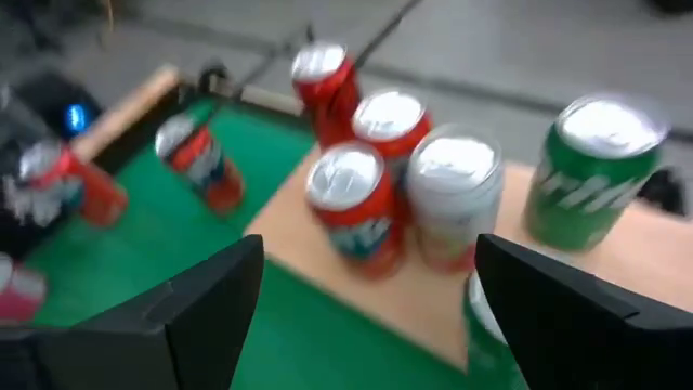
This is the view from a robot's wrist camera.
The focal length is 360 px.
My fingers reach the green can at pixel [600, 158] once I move 144 mm right, 1 mm up and 110 mm forward.
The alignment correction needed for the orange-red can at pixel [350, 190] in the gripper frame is 7 mm left and 25 mm down.
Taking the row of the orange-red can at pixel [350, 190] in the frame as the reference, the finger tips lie below it.
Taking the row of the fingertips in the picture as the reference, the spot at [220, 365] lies below it.
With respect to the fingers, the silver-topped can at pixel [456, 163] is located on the right.
